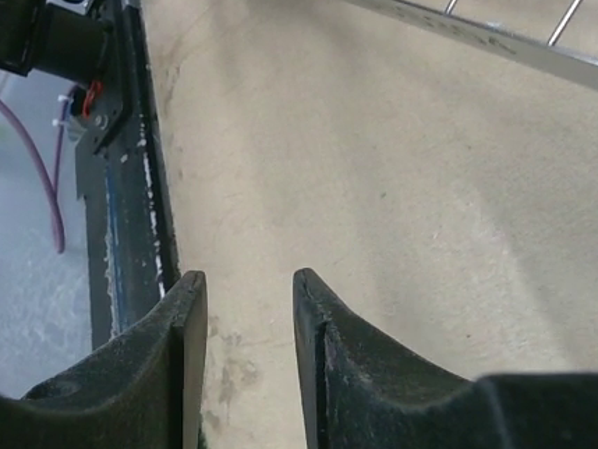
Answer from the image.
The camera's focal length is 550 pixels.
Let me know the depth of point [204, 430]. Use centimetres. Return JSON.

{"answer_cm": 31}

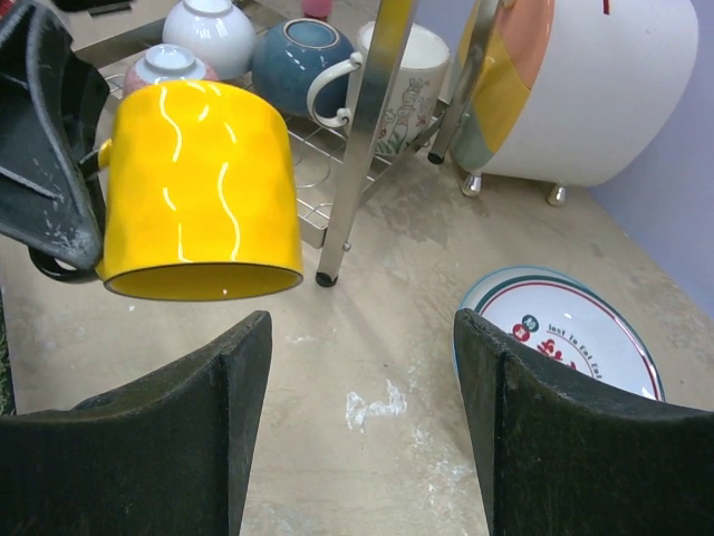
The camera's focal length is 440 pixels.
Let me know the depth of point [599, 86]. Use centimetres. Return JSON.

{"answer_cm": 42}

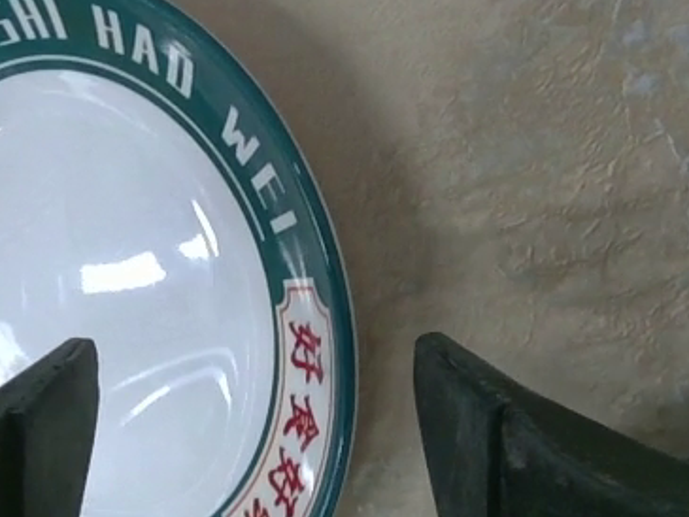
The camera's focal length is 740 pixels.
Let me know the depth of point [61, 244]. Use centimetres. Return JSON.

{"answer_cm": 21}

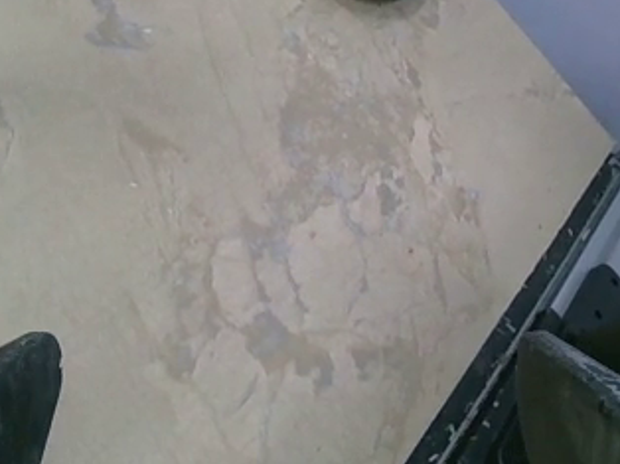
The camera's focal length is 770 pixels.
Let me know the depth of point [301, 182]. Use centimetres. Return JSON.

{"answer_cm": 40}

